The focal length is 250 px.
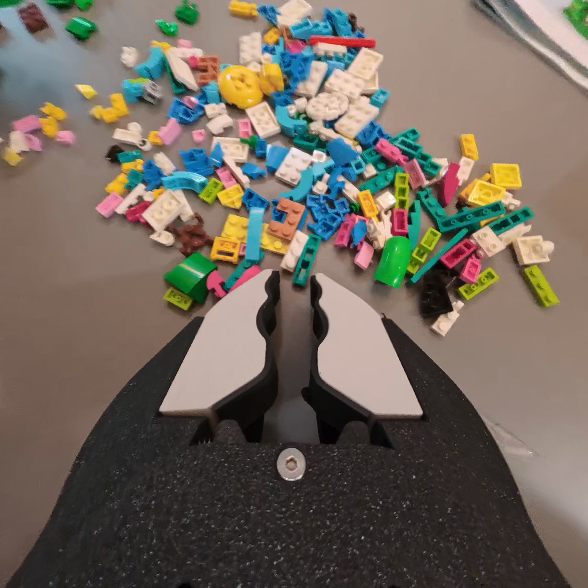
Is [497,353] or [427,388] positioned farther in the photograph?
[497,353]

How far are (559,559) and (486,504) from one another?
14.3cm

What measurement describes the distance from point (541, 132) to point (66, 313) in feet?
1.087

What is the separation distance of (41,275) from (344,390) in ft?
0.640

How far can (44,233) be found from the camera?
6.29 inches

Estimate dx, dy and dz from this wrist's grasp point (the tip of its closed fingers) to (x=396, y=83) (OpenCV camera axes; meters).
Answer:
(0.075, -0.144, 0.038)

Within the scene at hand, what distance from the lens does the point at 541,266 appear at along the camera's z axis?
149mm

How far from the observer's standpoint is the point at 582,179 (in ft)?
0.529

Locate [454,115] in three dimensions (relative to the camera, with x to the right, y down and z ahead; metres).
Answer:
(0.113, -0.126, 0.174)

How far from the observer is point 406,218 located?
14.9 cm

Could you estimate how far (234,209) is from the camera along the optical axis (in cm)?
16.1

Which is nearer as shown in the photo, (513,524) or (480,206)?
(513,524)

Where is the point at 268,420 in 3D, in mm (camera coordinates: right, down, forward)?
(-14, 69, 134)

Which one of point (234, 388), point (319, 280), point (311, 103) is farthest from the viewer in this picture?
point (311, 103)

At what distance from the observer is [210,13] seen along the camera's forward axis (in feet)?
0.650

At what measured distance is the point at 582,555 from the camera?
11.8 cm

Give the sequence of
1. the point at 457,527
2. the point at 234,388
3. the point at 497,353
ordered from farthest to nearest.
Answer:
1. the point at 497,353
2. the point at 234,388
3. the point at 457,527

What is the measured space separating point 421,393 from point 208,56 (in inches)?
10.32

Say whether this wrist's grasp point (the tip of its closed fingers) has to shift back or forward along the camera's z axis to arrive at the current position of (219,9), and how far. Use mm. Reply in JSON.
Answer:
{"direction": "forward", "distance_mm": 56}

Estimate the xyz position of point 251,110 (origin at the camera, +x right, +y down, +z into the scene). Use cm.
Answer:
(-2.9, -12.8, 17.1)

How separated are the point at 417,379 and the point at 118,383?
0.153 m

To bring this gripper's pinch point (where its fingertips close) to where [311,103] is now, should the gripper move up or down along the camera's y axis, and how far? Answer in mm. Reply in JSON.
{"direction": "up", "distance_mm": 122}

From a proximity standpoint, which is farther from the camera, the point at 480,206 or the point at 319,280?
the point at 480,206

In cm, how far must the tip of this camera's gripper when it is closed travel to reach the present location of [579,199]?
19.0

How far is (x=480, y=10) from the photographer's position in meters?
0.194

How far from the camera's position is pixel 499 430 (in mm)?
130

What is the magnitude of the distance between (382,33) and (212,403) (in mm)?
278
